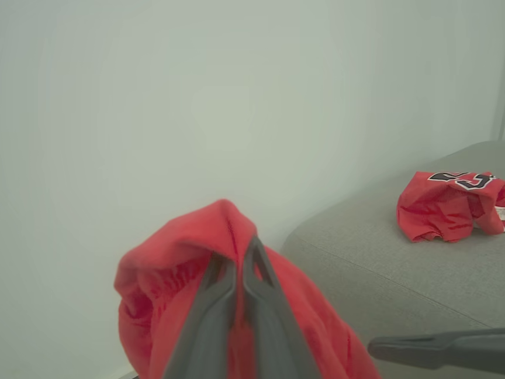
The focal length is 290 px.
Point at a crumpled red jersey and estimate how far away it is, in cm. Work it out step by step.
Position in the image: (460, 207)
Endpoints: (472, 172), (472, 229)
Apparent size = 229 - 172 = 57 px
True size ≈ 9.2 cm
Distance = focal length × true size / apparent size = 290 × 9.2 / 57 = 46.8 cm
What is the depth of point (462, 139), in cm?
126.3
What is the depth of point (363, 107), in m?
0.83
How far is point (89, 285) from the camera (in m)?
0.55
